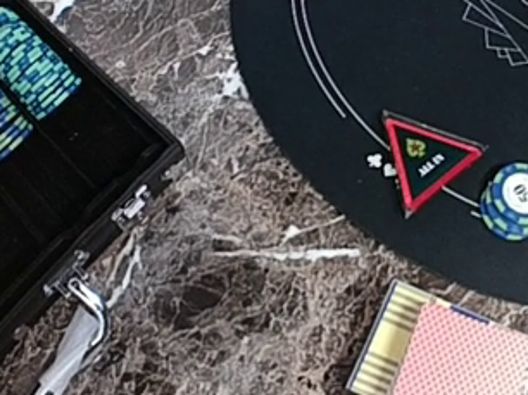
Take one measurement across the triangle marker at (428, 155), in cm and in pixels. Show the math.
True size ≈ 5.5 cm
Opposite edges: (396, 163), (479, 144)
Apparent size = √((479 - 396)² + (163 - 144)²) = 85 px
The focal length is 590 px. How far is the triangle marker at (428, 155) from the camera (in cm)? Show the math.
Distance = focal length · true size / apparent size = 590 · 5.5 / 85 = 38.2 cm
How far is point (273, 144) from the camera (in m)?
0.369
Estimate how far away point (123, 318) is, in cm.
32.5
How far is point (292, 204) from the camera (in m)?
0.354
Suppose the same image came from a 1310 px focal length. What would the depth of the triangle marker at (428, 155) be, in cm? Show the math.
Distance = focal length · true size / apparent size = 1310 · 5.5 / 85 = 84.8 cm
